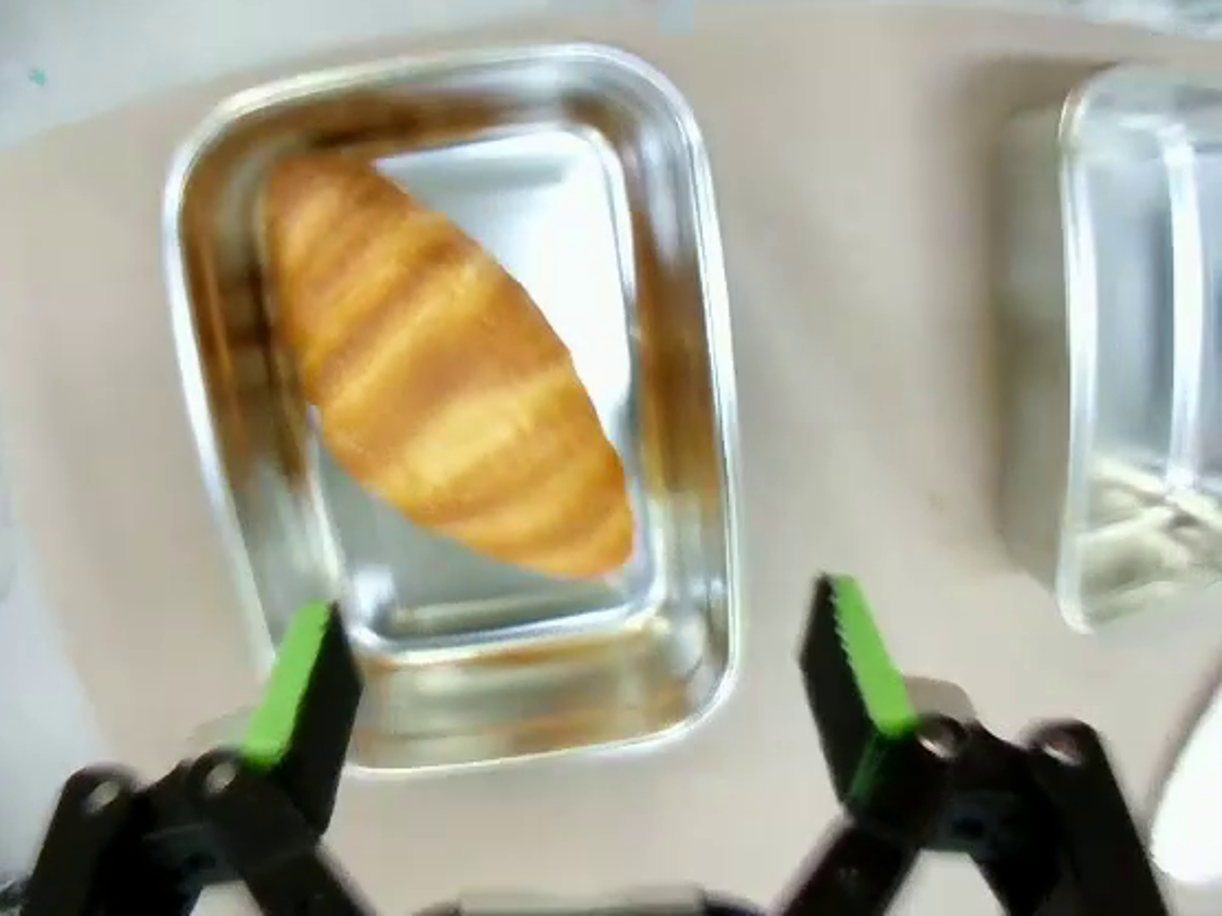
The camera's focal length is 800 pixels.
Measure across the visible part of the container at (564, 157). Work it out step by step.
Physical size ≈ 13.2 cm
Edge pixels: (196, 441), (731, 376)
Apparent size = √((731 - 196)² + (441 - 376)²) = 539 px
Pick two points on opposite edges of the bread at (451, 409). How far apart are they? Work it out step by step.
Physical size ≈ 12.6 cm
Edge pixels: (324, 154), (531, 568)
Apparent size = √((531 - 324)² + (568 - 154)²) = 463 px
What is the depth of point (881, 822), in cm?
8.1
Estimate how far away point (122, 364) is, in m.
0.237
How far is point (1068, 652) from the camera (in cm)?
27.3
